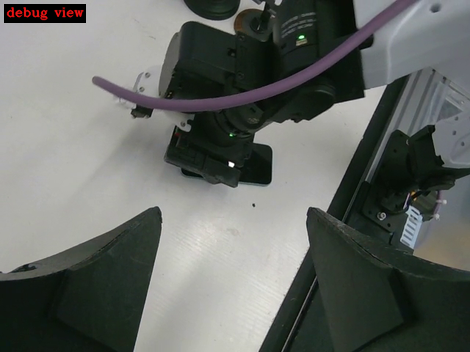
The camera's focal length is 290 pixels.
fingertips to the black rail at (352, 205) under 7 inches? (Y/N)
N
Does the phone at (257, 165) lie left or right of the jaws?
right
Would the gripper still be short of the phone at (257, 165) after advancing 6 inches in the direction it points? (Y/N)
Y
